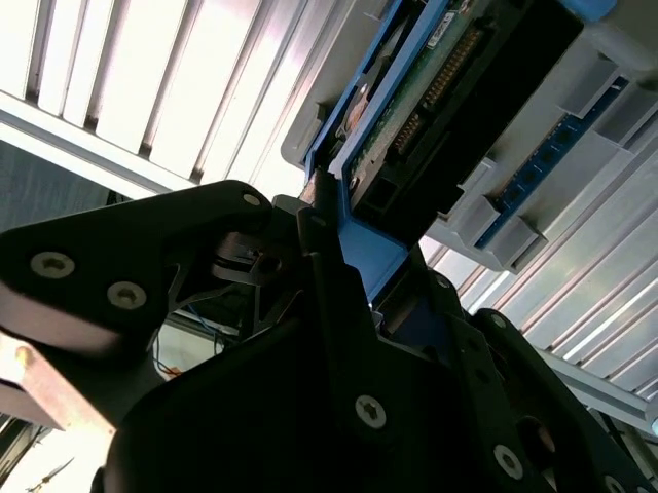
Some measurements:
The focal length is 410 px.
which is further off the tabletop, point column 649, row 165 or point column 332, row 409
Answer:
point column 332, row 409
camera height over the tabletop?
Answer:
about 28.6 cm
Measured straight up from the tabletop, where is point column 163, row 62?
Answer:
about 0.0 cm
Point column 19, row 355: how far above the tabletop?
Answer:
about 23.9 cm
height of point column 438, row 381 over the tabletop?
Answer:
about 22.7 cm
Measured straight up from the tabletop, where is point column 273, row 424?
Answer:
about 24.6 cm
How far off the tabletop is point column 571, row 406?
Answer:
about 22.3 cm
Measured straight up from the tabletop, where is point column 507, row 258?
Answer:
about 2.7 cm
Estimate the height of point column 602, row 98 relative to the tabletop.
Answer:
about 2.9 cm
